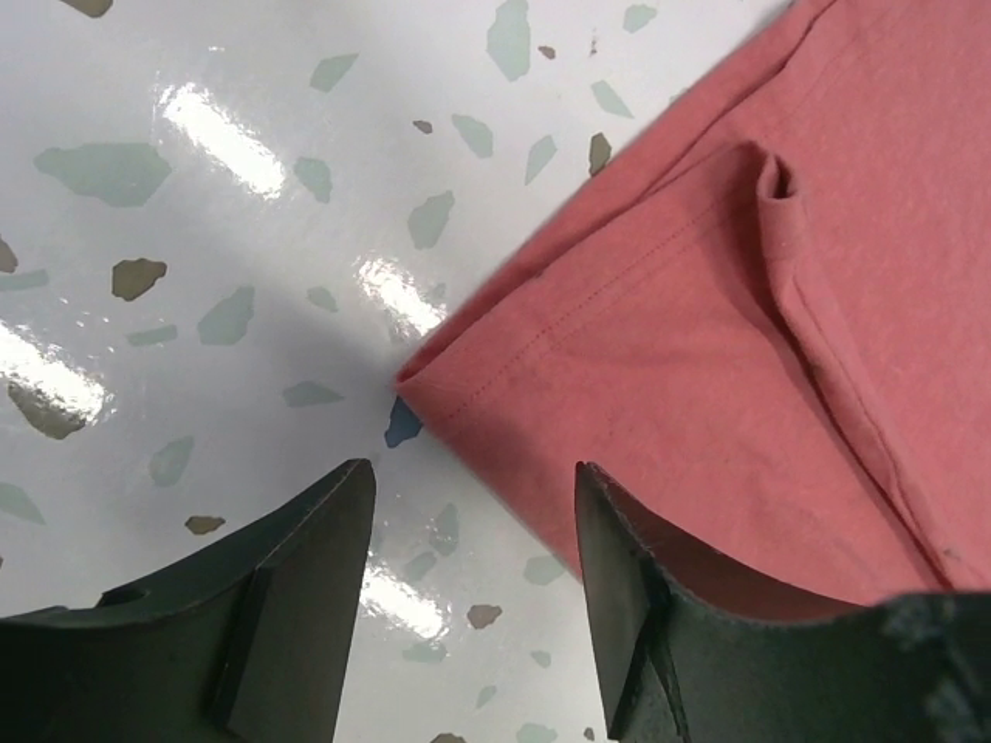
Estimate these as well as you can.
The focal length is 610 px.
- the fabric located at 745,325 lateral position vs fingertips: Right by 89 millimetres
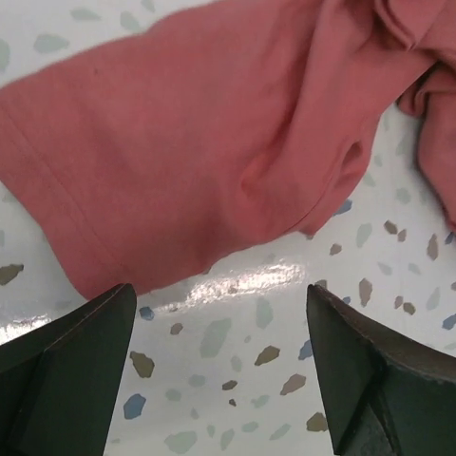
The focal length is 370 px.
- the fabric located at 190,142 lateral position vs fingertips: Left by 16 millimetres
